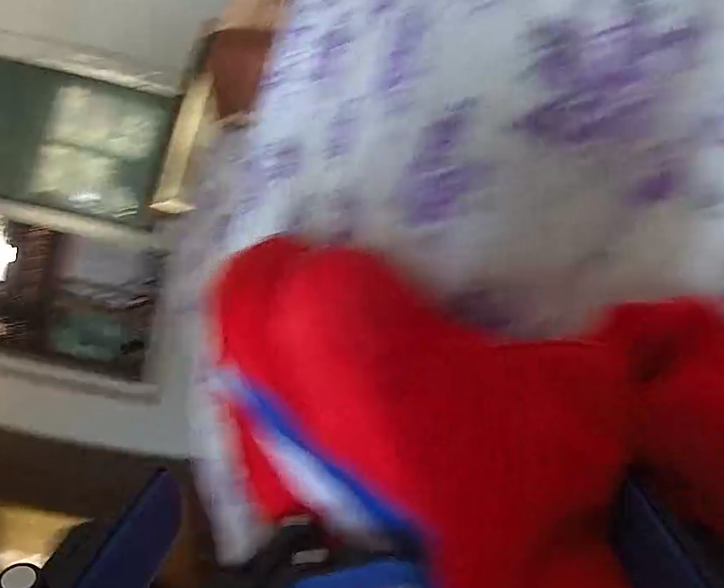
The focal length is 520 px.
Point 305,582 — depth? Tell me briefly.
About 19.3cm from the camera.
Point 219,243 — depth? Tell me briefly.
About 67.6cm from the camera.
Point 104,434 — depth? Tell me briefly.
About 172.3cm from the camera.
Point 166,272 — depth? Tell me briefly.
About 179.0cm from the camera.
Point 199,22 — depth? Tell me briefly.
About 144.9cm from the camera.
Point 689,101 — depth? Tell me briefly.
About 11.1cm from the camera.
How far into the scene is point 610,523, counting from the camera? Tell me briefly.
Depth: 10.4cm.
